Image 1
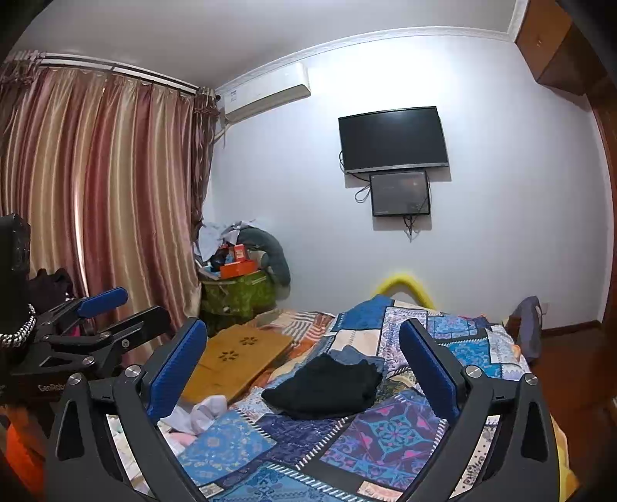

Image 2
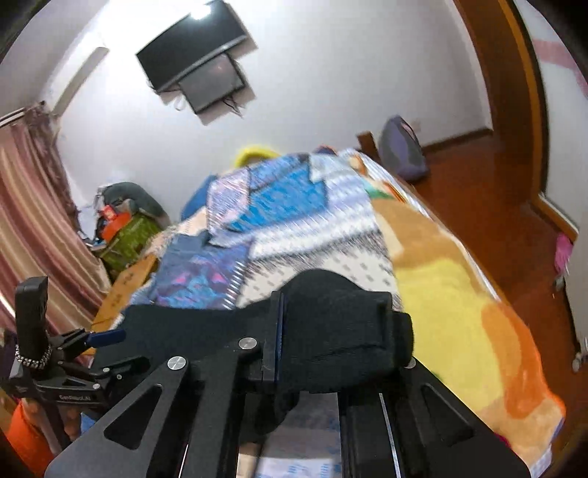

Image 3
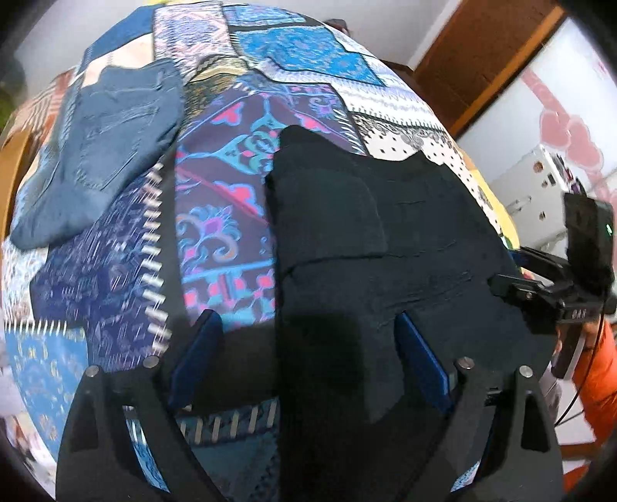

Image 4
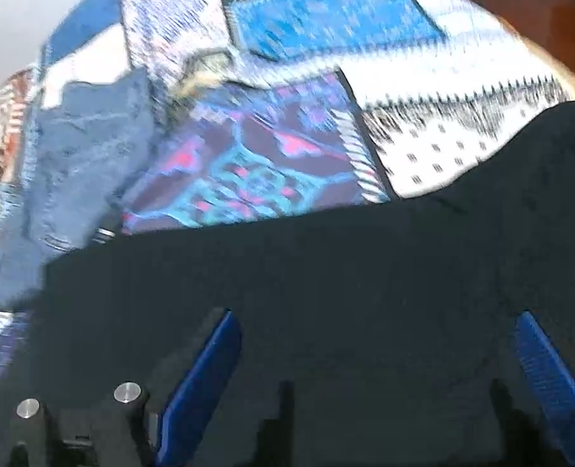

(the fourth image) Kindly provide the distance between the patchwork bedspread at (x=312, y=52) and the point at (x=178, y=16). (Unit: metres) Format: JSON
{"estimate_m": 0.29}

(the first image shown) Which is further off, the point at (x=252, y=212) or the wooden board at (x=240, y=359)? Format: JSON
{"estimate": "point at (x=252, y=212)"}

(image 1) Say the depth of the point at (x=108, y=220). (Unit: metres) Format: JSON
{"estimate_m": 1.17}

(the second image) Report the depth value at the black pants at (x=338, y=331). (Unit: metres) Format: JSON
{"estimate_m": 0.08}

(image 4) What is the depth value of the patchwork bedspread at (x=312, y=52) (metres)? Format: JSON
{"estimate_m": 0.39}

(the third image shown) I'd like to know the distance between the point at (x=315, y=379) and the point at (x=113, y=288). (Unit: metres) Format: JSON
{"estimate_m": 0.14}

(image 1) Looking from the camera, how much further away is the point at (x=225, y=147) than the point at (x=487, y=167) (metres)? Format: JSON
{"estimate_m": 0.92}

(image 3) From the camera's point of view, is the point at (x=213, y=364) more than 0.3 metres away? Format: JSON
{"estimate": false}

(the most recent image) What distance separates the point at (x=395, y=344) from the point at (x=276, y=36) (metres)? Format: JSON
{"estimate_m": 0.38}

